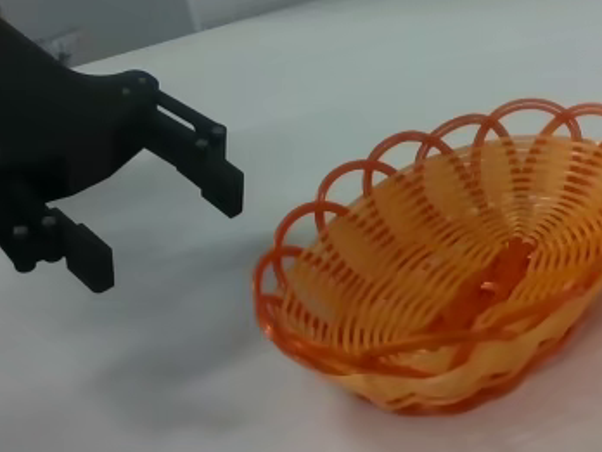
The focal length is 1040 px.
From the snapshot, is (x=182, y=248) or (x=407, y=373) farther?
(x=182, y=248)

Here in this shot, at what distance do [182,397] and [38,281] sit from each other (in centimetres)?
13.9

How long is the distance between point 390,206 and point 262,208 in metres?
0.11

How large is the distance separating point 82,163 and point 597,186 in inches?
7.53

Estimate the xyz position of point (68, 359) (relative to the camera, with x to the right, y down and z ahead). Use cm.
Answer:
(-9.2, 5.3, 42.4)

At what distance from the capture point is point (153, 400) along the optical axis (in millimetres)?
385

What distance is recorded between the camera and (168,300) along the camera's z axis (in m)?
0.45

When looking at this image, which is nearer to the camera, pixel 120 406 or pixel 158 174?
pixel 120 406

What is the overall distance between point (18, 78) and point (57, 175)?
0.04m

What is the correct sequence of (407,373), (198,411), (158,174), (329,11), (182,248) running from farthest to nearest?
(329,11)
(158,174)
(182,248)
(198,411)
(407,373)

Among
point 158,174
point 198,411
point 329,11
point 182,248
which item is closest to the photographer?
point 198,411

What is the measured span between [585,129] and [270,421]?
0.786 feet

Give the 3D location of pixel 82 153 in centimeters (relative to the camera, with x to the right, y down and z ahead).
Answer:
(-7.9, -2.7, 38.2)

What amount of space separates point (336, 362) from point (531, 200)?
125 mm

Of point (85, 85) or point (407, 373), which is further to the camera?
point (85, 85)

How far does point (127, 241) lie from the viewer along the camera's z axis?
0.51m

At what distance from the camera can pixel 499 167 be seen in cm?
41.6

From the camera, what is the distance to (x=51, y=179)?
38.1 cm

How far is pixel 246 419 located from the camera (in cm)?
36.1

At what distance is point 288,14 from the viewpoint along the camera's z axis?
0.82 meters

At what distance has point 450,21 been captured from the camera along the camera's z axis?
2.341 feet

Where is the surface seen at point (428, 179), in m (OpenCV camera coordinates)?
(0.051, -0.019, 0.420)

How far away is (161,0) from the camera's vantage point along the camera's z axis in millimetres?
1175
